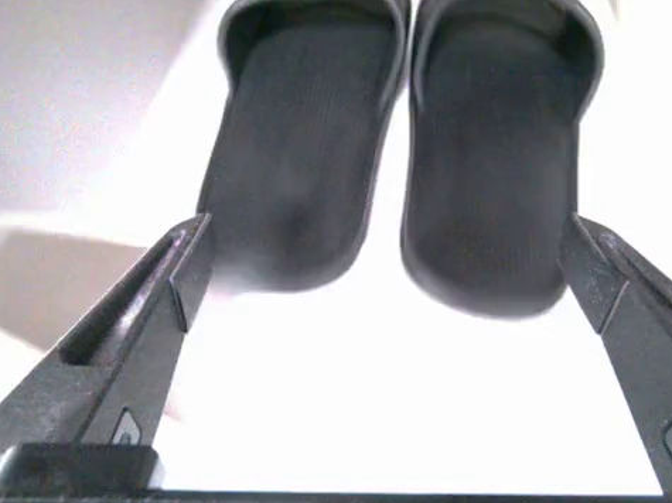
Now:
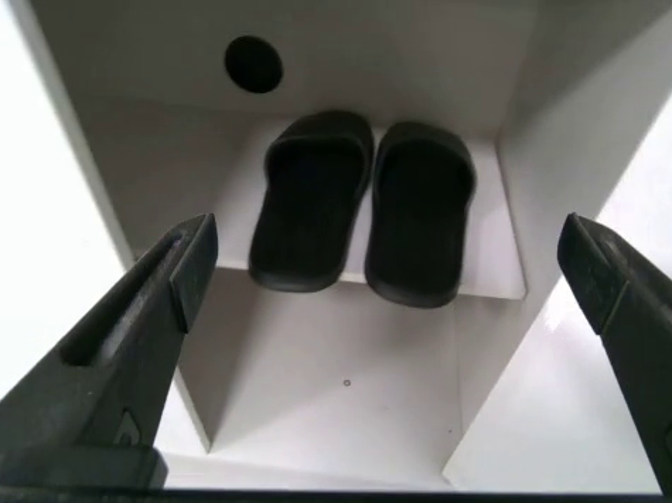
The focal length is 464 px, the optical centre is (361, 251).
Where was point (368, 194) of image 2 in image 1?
[404, 96]
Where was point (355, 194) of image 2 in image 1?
[383, 96]
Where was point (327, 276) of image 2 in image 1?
[338, 255]
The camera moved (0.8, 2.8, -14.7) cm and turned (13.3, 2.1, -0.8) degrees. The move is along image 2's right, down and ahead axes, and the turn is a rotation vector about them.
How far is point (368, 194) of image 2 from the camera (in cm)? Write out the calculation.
Match in image 1: (404, 96)
Lens distortion: small
Without the rotation = (404, 96) rotated by (-13.3, -2.1, 0.8) degrees = (387, 210)
Parallax in x = 387 − 368 = 19 px
Pixels from centre = 387 − 361 = 26 px
Depth = (focal length × move right − pixels from centre × move ahead) ÷ parallax = (464 × 0.8 − 26 × (-14.7)) ÷ 19 = (371.2 − (-382.2)) ÷ 19 = 753.4 ÷ 19 = 39.7 cm
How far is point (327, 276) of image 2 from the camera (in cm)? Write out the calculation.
Match in image 1: (338, 255)
Lens distortion: small
Without the rotation = (338, 255) rotated by (-13.3, -2.1, 0.8) degrees = (319, 365)
Parallax in y = 365 − 276 = 89 px
Pixels from centre = 365 − 251 = 114 px
Depth = (focal length × move down − pixels from centre × move ahead) ÷ parallax = (464 × 2.8 − 114 × (-14.7)) ÷ 89 = (1299.2 − (-1675.8)) ÷ 89 = 2975 ÷ 89 = 33.4 cm
